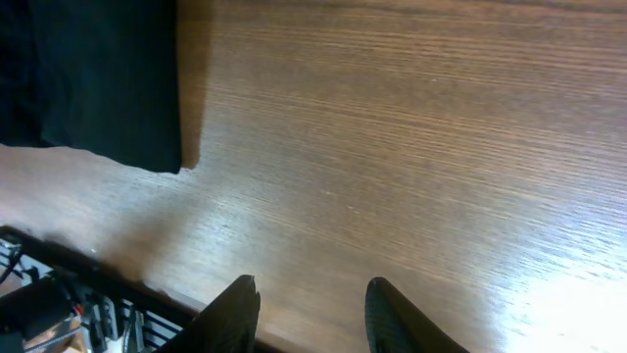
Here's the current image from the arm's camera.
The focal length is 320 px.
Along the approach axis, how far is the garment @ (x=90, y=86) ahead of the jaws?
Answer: 23.8 cm
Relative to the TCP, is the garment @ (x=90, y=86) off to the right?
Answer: No
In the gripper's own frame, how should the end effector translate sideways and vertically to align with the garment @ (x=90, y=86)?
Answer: 21.4 cm left, 2.3 cm up
